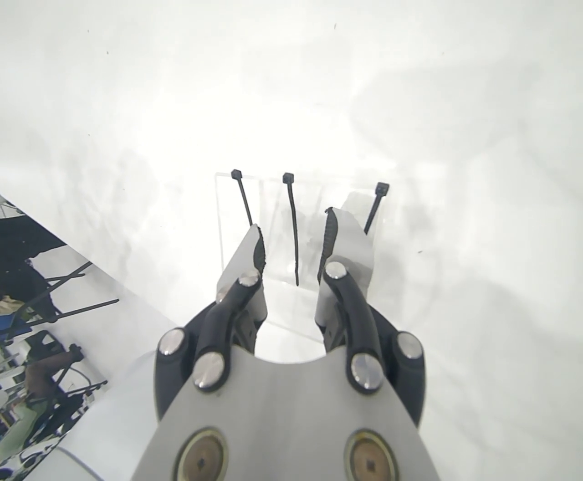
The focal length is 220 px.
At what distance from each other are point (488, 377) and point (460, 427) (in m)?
0.050

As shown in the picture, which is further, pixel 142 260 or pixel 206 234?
pixel 142 260

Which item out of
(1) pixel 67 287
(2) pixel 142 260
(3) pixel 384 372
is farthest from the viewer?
(1) pixel 67 287

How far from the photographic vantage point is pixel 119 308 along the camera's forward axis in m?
1.923

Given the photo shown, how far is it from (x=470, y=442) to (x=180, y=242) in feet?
0.946

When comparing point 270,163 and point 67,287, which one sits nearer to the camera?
point 270,163

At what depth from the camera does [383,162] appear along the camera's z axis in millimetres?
118

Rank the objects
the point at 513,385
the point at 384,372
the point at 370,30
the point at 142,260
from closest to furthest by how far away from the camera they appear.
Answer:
1. the point at 384,372
2. the point at 370,30
3. the point at 513,385
4. the point at 142,260

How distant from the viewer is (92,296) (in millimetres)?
2072

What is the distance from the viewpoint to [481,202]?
10.6 cm

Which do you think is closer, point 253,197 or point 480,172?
point 480,172

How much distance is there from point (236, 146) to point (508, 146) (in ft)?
0.512

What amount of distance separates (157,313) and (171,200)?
1.931 m

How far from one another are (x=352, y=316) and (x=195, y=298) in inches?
8.53

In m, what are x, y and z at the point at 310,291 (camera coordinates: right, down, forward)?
(0.013, 0.049, 0.164)

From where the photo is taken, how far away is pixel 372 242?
0.439 ft

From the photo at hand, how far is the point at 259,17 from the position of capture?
12.0 centimetres

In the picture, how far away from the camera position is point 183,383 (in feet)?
0.197

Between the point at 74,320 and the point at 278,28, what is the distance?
12.758 ft

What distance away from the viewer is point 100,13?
0.164 meters

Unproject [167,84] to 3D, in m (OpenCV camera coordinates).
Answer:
(-0.101, -0.114, 0.160)

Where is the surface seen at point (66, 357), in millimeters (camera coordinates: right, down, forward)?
(-3358, 1865, 2921)

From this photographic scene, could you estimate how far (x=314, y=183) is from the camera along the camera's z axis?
5.43 inches
